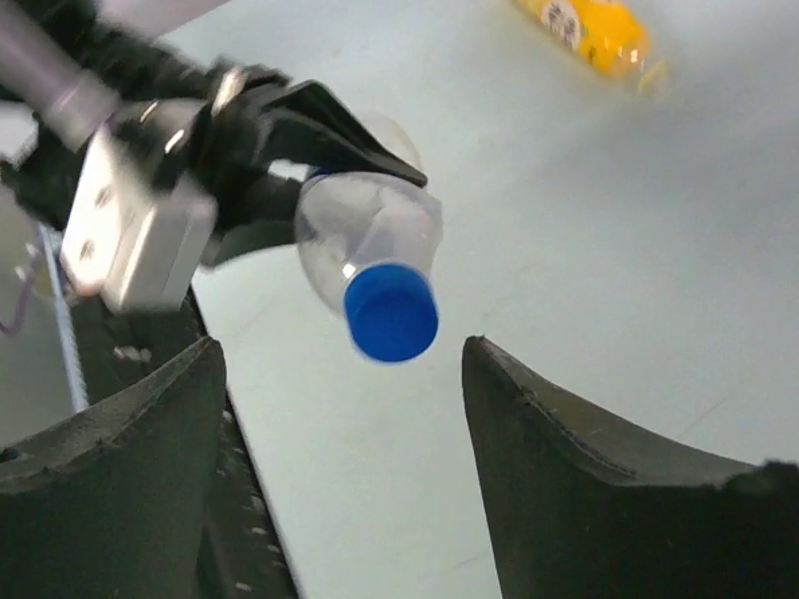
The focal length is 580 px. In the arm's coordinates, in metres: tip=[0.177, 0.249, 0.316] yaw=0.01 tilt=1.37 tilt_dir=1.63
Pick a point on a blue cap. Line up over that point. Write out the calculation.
Blue cap: at (388, 300)
Spot straight below the gripper: (453, 493)
Gap right in the picture ≈ 0.007 m (as if seen from straight overhead; perspective puts the point's pixel left of the landing spot)
Gap up in the picture ≈ 0.026 m
Picture right, in the arm's axes = (cos(yaw), sin(yaw)) = (cos(0.01), sin(0.01)) = (1.000, 0.010)
Picture up, in the arm's axes = (-sin(yaw), cos(yaw)) = (-0.010, 1.000)
Move = gap right × picture right + gap up × picture up = 0.007 × (1.000, 0.010) + 0.026 × (-0.010, 1.000) = (0.007, 0.026) m
New position = tip + move = (0.177, 0.249) + (0.007, 0.026) = (0.184, 0.275) m
Distance to move = √(0.007² + 0.026²) = 0.027 m
Lined up before the move (within 0.02 m)? 0.027 ≥ 0.02, so no
